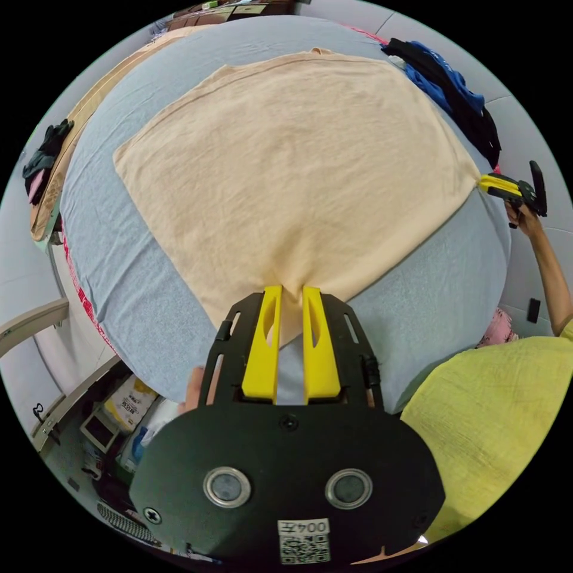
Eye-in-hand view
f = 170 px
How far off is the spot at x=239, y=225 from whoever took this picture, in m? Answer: 0.178 m
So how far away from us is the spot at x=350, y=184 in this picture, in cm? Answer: 18.8 cm
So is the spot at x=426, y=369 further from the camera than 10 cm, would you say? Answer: Yes
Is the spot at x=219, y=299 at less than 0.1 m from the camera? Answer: No
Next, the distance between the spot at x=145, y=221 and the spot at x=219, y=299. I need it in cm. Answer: 15.5 cm
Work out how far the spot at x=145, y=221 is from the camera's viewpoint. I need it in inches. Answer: 6.5 in
